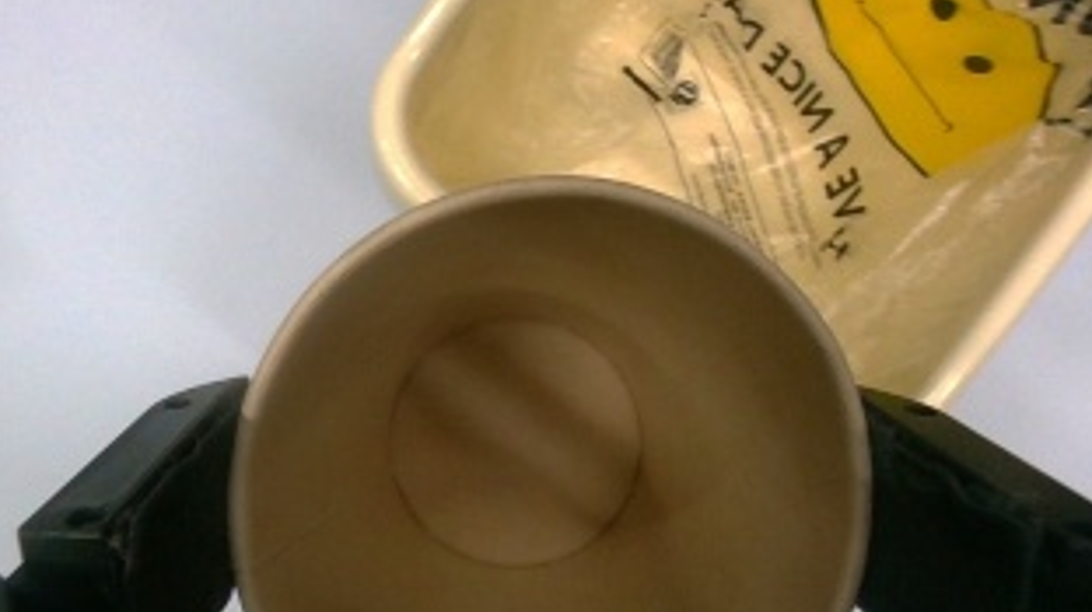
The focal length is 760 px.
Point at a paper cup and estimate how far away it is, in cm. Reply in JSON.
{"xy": [540, 498], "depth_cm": 16.1}
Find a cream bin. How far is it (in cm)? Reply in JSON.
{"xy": [771, 183], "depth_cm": 30.9}
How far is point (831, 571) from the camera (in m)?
0.08
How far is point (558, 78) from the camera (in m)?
0.31
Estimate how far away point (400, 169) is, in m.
0.18
